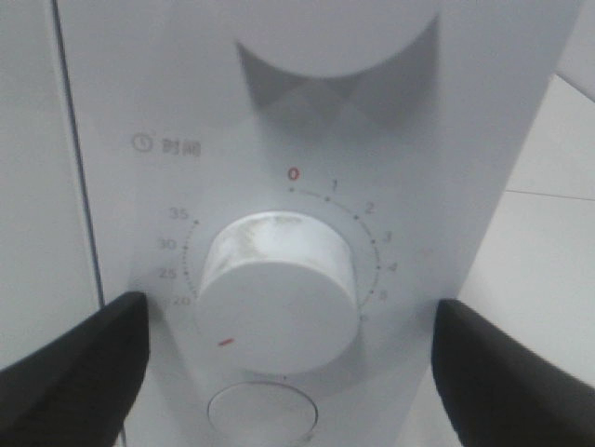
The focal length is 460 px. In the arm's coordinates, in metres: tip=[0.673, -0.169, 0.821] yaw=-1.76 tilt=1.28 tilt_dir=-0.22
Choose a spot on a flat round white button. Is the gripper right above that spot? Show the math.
Flat round white button: at (261, 410)
Where the gripper would land: (298, 327)
Offset right in the image ≈ -0.005 m
Offset up in the image ≈ 0.001 m
Image right, in the arm's axes = (cos(yaw), sin(yaw)) = (cos(-1.76), sin(-1.76)) = (-0.188, -0.982)
Image up, in the arm's axes = (-sin(yaw), cos(yaw)) = (0.982, -0.188)
Move = offset right × image right + offset up × image up = -0.005 × (-0.188, -0.982) + 0.001 × (0.982, -0.188) = (0.002, 0.005) m
Target = tip + move = (0.673, -0.169) + (0.002, 0.005) = (0.675, -0.164) m
Length of the move = √(0.002² + 0.005²) = 0.005 m
Lined up (within 0.02 m)? 0.005 < 0.02, so yes
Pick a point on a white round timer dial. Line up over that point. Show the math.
White round timer dial: at (277, 299)
Where the gripper would land: (298, 327)
Offset right in the image ≈ -0.007 m
Offset up in the image ≈ -0.011 m (as if seen from straight overhead; perspective puts the point's pixel above the landing spot)
Image right, in the arm's axes = (cos(yaw), sin(yaw)) = (cos(-1.76), sin(-1.76)) = (-0.188, -0.982)
Image up, in the arm's axes = (-sin(yaw), cos(yaw)) = (0.982, -0.188)
Move = offset right × image right + offset up × image up = -0.007 × (-0.188, -0.982) + (-0.011) × (0.982, -0.188) = (-0.009, 0.009) m
Target = tip + move = (0.673, -0.169) + (-0.009, 0.009) = (0.664, -0.160) m
Length of the move = √((-0.009)² + 0.009²) = 0.013 m
Lined up to begin with (within 0.02 m)? 0.013 < 0.02, so yes
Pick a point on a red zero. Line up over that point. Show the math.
Red zero: at (293, 173)
Where the gripper would land: (298, 327)
Offset right in the image ≈ -0.007 m
Offset up in the image ≈ 0.007 m
Image right, in the arm's axes = (cos(yaw), sin(yaw)) = (cos(-1.76), sin(-1.76)) = (-0.188, -0.982)
Image up, in the arm's axes = (-sin(yaw), cos(yaw)) = (0.982, -0.188)
Move = offset right × image right + offset up × image up = -0.007 × (-0.188, -0.982) + 0.007 × (0.982, -0.188) = (0.008, 0.006) m
Target = tip + move = (0.673, -0.169) + (0.008, 0.006) = (0.681, -0.163) m
Length of the move = √(0.008² + 0.006²) = 0.010 m
Lined up to begin with (within 0.02 m)? 0.010 < 0.02, so yes
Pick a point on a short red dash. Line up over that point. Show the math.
Short red dash: at (223, 342)
Where the gripper would land: (298, 327)
Offset right in the image ≈ -0.018 m
Offset up in the image ≈ -0.012 m
Image right, in the arm's axes = (cos(yaw), sin(yaw)) = (cos(-1.76), sin(-1.76)) = (-0.188, -0.982)
Image up, in the arm's axes = (-sin(yaw), cos(yaw)) = (0.982, -0.188)
Move = offset right × image right + offset up × image up = -0.018 × (-0.188, -0.982) + (-0.012) × (0.982, -0.188) = (-0.008, 0.020) m
Target = tip + move = (0.673, -0.169) + (-0.008, 0.020) = (0.665, -0.149) m
Length of the move = √((-0.008)² + 0.020²) = 0.022 m
Lined up to begin with (within 0.02 m)? 0.022 ≥ 0.02, so no
